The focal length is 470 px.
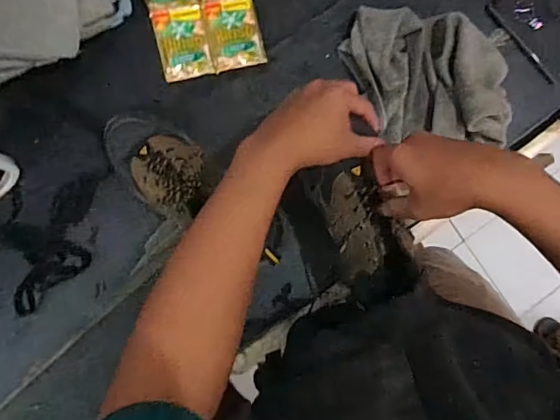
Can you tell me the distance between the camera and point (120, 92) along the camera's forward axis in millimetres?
693

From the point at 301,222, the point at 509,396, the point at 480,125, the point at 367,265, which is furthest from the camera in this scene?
the point at 301,222

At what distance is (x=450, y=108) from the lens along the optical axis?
0.629 metres

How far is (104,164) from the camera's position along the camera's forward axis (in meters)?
0.694

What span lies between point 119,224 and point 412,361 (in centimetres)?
47.5

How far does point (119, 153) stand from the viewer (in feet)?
2.094

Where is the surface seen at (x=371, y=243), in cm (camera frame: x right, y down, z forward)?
(10.6, 3.9, 53.3)

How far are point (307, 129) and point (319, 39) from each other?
281 millimetres

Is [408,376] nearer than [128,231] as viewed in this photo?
Yes

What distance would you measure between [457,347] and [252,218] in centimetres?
21.3

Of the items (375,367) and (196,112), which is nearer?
(375,367)

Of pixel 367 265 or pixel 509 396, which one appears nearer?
pixel 509 396

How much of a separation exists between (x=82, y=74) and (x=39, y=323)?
352 mm

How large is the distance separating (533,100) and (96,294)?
709mm

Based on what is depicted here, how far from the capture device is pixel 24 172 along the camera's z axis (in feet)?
2.251

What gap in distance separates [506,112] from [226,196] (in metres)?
0.452

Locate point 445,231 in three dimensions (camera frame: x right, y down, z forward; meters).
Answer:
(0.512, 0.069, 1.398)

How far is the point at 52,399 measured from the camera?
0.713 meters

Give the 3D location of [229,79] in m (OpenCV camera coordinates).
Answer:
(-0.072, -0.192, 0.698)

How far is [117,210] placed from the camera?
0.696m

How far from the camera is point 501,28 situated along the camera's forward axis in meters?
0.675

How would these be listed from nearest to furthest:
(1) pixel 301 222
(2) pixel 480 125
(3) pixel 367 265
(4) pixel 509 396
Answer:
1. (4) pixel 509 396
2. (3) pixel 367 265
3. (2) pixel 480 125
4. (1) pixel 301 222

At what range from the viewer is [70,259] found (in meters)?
0.698
